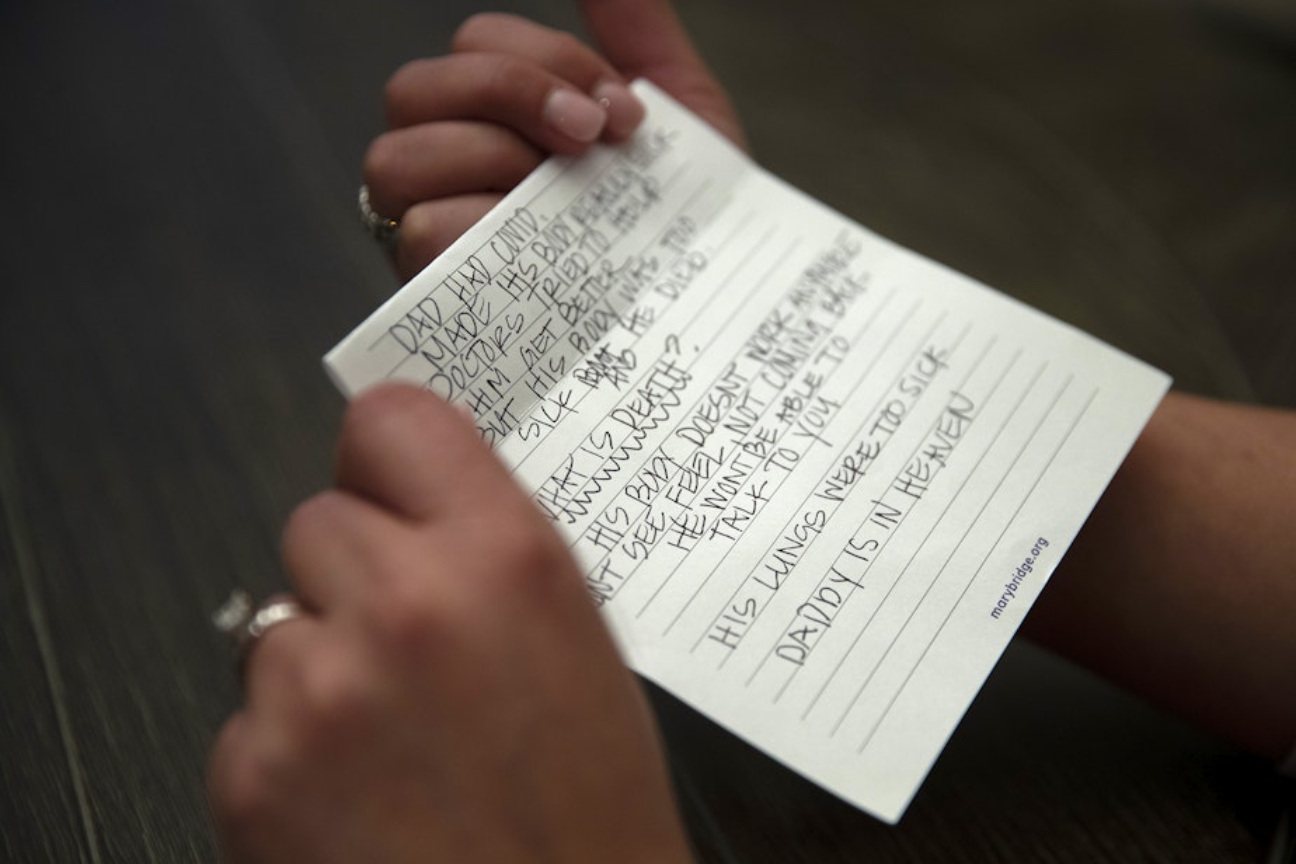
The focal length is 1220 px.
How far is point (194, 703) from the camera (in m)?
0.273
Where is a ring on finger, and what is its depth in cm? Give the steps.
Pixel: (251, 622)
Edges: (229, 638), (289, 596)
Size in pixels = √((289 - 229)² + (638 - 596)²) = 73 px
True size ≈ 1.2 cm
Depth = focal length · true size / size in pixels = 1220 · 1.2 / 73 = 20.1 cm
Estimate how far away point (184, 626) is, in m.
0.285
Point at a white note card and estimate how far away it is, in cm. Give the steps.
Pixel: (767, 439)
Edges: (473, 229), (1020, 615)
Size in pixels = √((1020 - 473)² + (615 - 229)²) = 669 px
True size ≈ 13.6 cm
Depth = focal length · true size / size in pixels = 1220 · 13.6 / 669 = 24.8 cm
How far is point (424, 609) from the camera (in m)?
0.181
